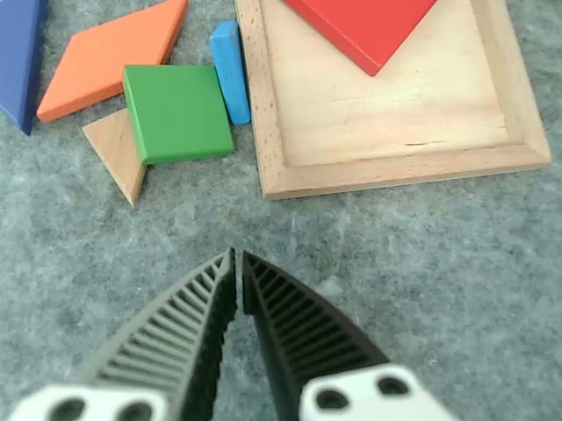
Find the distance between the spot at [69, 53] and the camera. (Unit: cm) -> 16.0
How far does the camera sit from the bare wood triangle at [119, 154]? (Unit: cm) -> 15.3
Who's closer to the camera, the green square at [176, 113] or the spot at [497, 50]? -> green square at [176, 113]
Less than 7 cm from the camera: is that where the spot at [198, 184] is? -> no
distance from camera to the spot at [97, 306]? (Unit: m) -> 0.147
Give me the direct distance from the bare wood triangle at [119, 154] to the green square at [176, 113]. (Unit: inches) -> 1.1
